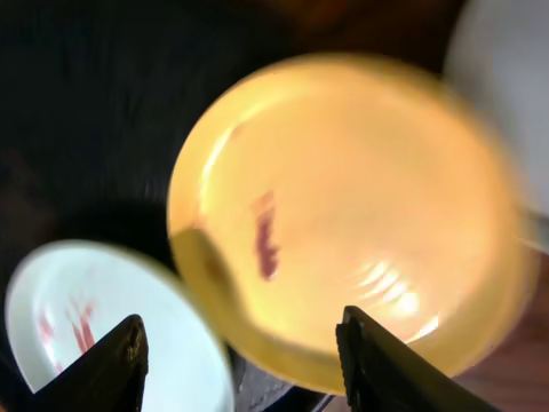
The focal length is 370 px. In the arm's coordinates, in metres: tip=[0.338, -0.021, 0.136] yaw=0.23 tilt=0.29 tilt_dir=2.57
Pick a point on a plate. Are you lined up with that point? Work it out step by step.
Plate: at (342, 193)
Going straight down, the gripper lands at: (280, 215)
Gap right in the image ~ 0.034 m
Gap up in the image ~ 0.016 m
Image right, in the arm's axes = (cos(yaw), sin(yaw)) = (cos(0.23), sin(0.23)) = (0.974, 0.228)
Image up, in the arm's axes = (-sin(yaw), cos(yaw)) = (-0.228, 0.974)
Move = gap right * image right + gap up * image up = 0.034 * (0.974, 0.228) + 0.016 * (-0.228, 0.974) = (0.029, 0.023) m
New position = tip + move = (0.338, -0.021) + (0.029, 0.023) = (0.367, 0.002) m
Length of the move = sqrt(0.029**2 + 0.023**2) = 0.037 m
Lined up (within 0.02 m)? 0.037 >= 0.02, so no
